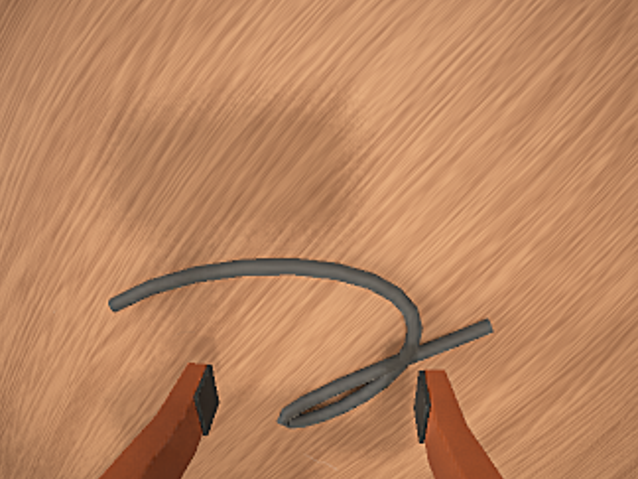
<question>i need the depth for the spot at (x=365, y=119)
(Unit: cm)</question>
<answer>About 13.7 centimeters.</answer>
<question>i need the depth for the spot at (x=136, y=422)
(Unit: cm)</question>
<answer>About 18.2 centimeters.</answer>
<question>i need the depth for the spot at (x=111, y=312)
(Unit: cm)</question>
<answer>About 16.3 centimeters.</answer>
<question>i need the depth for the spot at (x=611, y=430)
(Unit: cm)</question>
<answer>About 17.6 centimeters.</answer>
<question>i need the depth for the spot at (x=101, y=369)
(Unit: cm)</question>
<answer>About 17.3 centimeters.</answer>
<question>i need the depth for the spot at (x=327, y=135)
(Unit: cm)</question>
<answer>About 13.9 centimeters.</answer>
